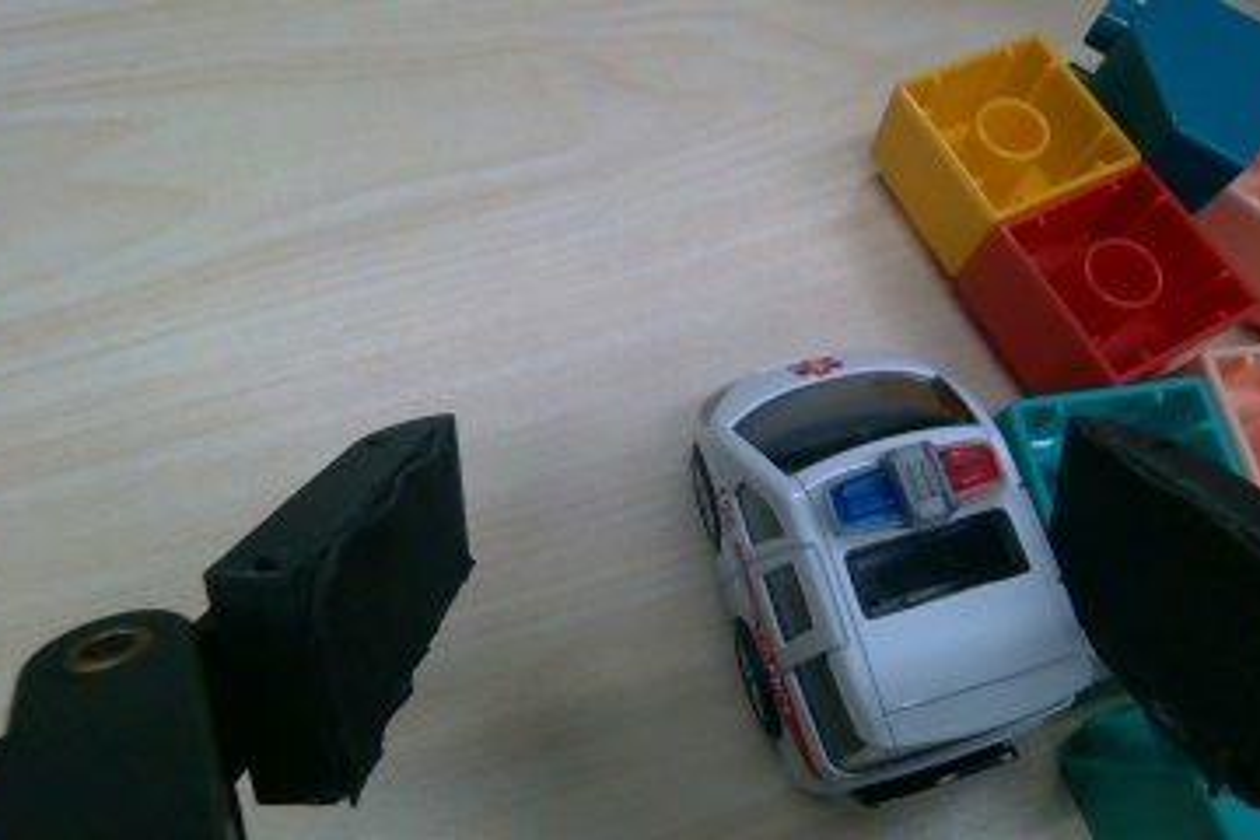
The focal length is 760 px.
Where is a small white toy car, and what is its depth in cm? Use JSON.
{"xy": [880, 579], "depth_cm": 9.0}
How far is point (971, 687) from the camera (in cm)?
8.8
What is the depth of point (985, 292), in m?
0.13
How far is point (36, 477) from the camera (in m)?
0.13
